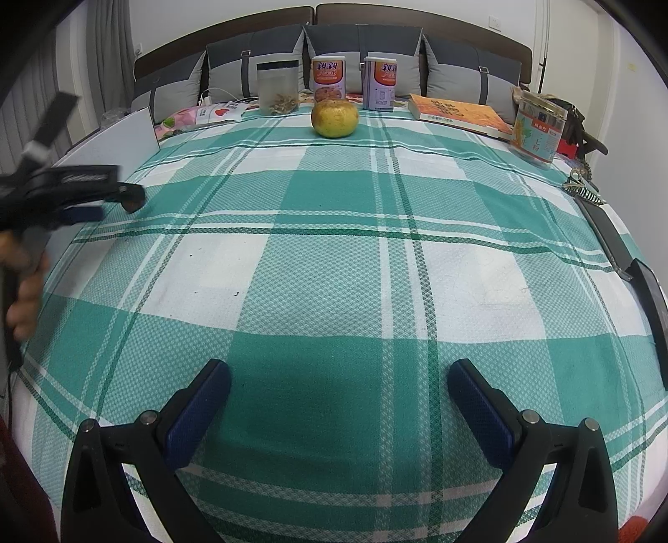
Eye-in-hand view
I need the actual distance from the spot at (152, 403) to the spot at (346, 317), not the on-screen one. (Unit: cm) 11.0
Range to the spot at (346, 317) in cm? 12.7
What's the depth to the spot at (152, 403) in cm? 9.3
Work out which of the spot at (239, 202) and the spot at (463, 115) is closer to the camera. spot at (239, 202)
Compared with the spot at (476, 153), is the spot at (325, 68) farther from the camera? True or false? true
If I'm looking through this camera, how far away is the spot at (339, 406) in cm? 9.9
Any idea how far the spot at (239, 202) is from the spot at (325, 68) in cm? 36.2
